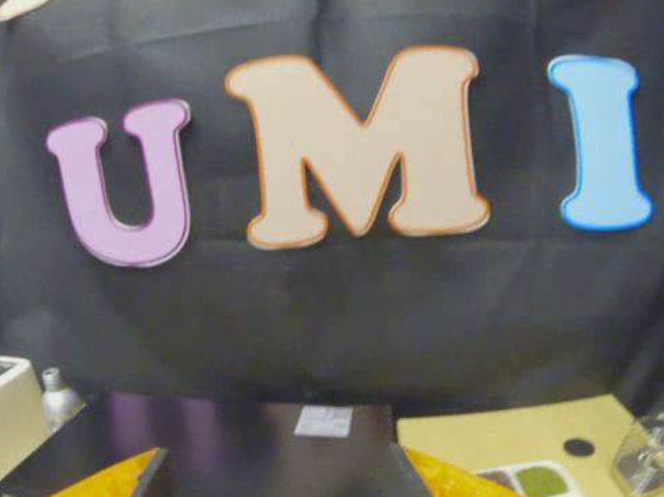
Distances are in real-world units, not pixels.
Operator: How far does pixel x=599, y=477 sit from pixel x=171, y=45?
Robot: That's roughly 99.3 cm.
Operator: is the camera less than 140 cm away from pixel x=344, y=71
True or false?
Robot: true
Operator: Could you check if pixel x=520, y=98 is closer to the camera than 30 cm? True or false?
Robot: false
